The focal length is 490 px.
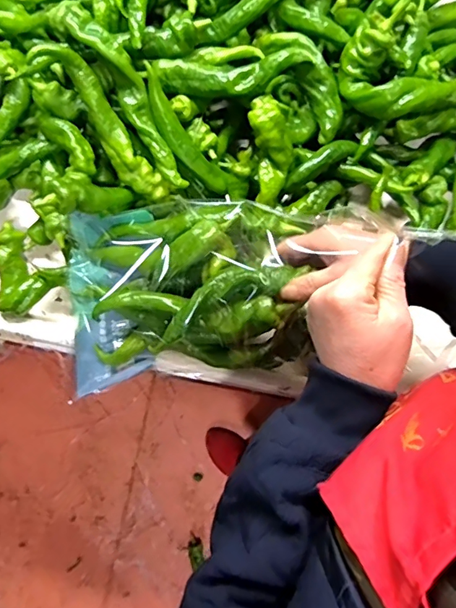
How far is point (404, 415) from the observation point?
343 mm

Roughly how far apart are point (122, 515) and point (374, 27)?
4.160 ft

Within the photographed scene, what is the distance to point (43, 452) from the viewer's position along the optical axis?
4.560ft

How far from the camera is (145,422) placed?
1344 millimetres

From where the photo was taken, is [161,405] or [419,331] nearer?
[419,331]

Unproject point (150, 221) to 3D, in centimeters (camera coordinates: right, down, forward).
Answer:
(-8.9, -9.6, 55.2)

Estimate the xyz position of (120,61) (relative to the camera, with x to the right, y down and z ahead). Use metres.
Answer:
(-0.111, -0.251, 0.489)

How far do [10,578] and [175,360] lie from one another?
43.78 inches

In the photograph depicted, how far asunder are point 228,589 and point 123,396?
1077 mm

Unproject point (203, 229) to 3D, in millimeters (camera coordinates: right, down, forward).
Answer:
(-24, -77, 492)

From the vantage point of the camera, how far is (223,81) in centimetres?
53.0

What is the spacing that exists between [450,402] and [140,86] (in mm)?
430

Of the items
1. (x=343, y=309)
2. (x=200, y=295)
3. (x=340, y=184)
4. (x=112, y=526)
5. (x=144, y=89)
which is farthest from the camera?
(x=112, y=526)

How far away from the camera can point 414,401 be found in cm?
36.4

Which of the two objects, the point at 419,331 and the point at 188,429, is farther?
the point at 188,429

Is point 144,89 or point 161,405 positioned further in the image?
point 161,405

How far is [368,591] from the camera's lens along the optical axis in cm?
26.0

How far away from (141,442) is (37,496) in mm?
317

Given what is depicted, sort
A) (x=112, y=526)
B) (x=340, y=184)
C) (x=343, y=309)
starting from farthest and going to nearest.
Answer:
(x=112, y=526)
(x=340, y=184)
(x=343, y=309)

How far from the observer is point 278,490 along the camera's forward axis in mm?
334

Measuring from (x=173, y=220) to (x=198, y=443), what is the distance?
36.61 inches

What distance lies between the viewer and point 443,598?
0.740ft

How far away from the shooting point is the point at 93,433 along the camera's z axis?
1.338 m
